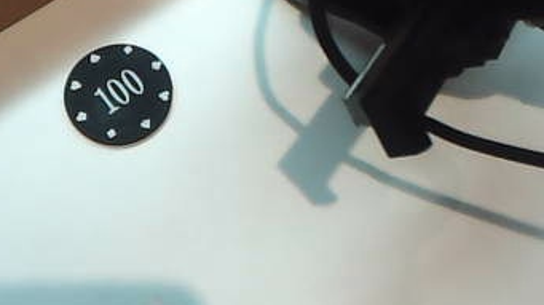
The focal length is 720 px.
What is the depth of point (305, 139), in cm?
25.3
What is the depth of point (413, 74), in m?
0.170
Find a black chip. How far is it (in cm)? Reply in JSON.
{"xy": [120, 83], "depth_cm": 25.9}
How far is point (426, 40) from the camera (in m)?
0.173
